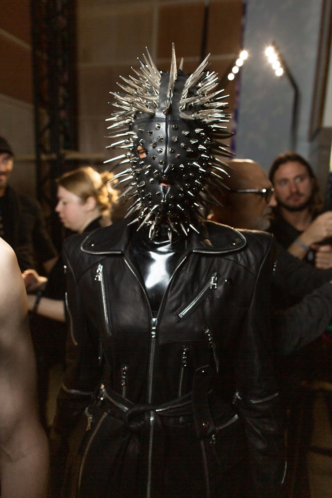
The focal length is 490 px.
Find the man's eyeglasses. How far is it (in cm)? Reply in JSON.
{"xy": [256, 191], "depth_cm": 143.8}
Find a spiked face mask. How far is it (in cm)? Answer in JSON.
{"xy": [171, 145], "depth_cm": 105.8}
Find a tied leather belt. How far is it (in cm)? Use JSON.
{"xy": [167, 409], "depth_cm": 114.1}
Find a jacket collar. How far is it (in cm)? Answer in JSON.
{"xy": [195, 242], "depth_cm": 116.1}
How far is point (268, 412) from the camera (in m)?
1.163
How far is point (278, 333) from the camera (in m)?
1.322
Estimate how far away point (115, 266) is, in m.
1.182
